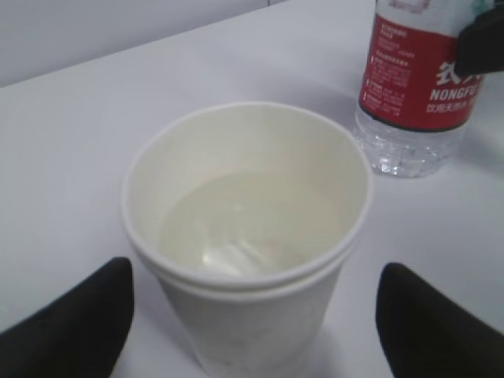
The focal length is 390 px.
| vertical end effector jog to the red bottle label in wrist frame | Up by 42mm. |
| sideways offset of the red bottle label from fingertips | Right by 79mm. |
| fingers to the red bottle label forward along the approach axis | 100mm. |
